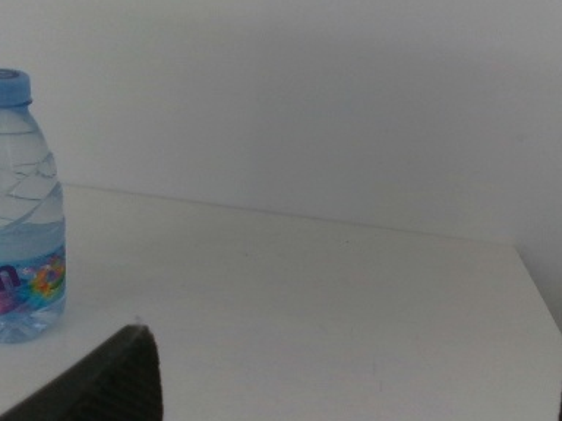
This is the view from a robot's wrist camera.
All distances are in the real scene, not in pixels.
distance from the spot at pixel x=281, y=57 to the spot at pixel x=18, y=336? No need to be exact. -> It comes to 32 centimetres.
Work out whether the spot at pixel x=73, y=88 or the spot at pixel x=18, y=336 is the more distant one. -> The spot at pixel x=73, y=88 is more distant.
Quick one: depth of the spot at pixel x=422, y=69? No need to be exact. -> The camera is 59 centimetres from the spot at pixel x=422, y=69.
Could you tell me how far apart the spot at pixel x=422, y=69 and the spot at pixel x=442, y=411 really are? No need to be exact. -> I'd say 31 centimetres.
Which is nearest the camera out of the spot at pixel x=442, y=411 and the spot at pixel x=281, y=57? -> That would be the spot at pixel x=442, y=411.
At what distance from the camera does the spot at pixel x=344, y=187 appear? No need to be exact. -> 65 centimetres, roughly.
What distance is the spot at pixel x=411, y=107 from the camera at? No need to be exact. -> Estimated at 61 centimetres.
